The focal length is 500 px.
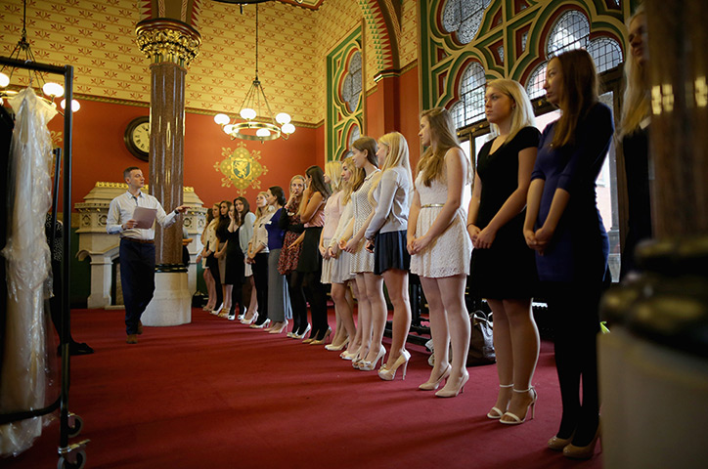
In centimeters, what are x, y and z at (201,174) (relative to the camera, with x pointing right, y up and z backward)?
(-297, 117, -969)

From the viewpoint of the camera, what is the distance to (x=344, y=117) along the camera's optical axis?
9.66m

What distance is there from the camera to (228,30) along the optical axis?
10141 millimetres

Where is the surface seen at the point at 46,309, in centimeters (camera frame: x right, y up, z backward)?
(-102, -25, -164)

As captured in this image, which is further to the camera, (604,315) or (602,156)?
(602,156)

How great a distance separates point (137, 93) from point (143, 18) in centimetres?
351

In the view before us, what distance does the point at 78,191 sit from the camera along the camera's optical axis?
870 cm

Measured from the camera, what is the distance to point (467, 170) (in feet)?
7.93

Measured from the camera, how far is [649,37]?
33 centimetres

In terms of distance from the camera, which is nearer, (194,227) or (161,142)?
(161,142)

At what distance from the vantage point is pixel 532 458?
5.10ft

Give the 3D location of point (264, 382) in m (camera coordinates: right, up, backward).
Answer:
(-0.49, -0.81, -2.71)

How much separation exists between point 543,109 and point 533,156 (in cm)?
383

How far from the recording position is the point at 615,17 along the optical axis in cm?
455

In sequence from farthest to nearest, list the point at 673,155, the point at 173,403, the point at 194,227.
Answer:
the point at 194,227 → the point at 173,403 → the point at 673,155

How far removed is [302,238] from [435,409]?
2.30 metres

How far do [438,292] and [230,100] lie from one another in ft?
28.4

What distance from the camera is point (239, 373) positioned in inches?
117

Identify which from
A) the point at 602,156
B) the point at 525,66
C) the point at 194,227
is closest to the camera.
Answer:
the point at 602,156

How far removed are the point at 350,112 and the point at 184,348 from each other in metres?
6.57

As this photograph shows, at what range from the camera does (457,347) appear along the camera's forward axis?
7.70 ft

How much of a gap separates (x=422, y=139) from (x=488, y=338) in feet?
4.67

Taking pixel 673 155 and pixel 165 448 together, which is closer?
pixel 673 155
